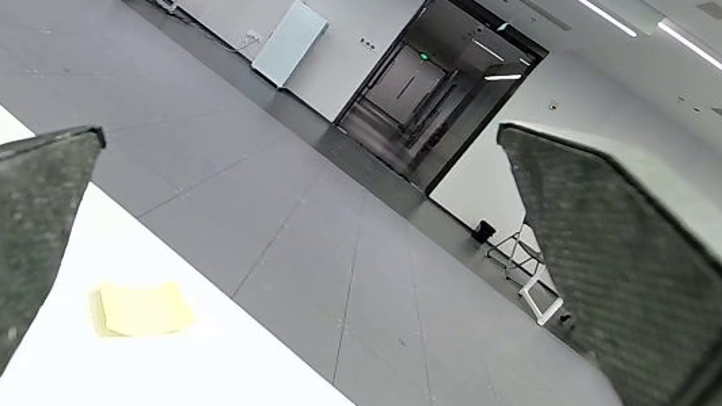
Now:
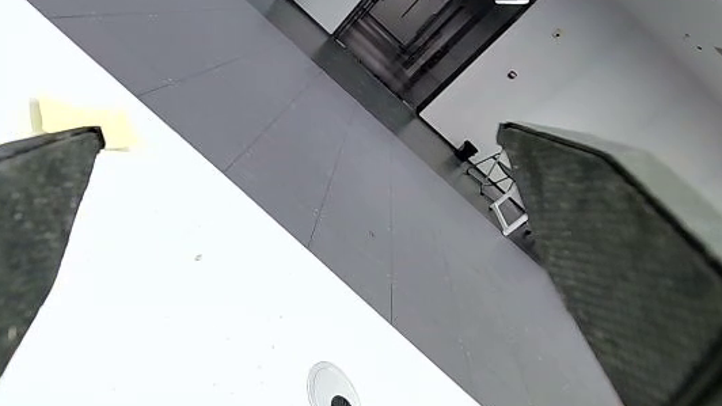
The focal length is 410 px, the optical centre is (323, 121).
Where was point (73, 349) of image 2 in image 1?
out of view
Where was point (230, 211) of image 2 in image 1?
[287, 393]
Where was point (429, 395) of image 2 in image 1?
out of view
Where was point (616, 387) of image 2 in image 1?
on the gripper
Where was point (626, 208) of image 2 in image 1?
on the gripper
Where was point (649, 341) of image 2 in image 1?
on the gripper
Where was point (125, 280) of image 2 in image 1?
out of view
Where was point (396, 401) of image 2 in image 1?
out of view
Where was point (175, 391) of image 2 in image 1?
out of view
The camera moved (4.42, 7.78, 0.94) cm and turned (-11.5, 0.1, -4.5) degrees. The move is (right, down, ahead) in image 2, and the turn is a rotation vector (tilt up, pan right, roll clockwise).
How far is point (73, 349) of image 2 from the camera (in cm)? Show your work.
Same point in image 1: out of view, so can't triangulate
Estimated depth: about 24.0 cm
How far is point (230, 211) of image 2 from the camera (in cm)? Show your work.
Same point in image 1: (287, 393)
Lens distortion: small
Corrected for the turn = (287, 393) rotated by (11.5, -0.1, 4.5) degrees = (274, 284)
Shift in y = 284 - 211 = 73 px
Pixels from centre = 284 - 121 = 163 px
Depth = (focal length * move down - pixels from centre * move ahead) / shift = (410 * 7.78 - 163 * 0.94) / 73 = (3189.8 - 153.22) / 73 = 3036.58 / 73 = 41.6 cm
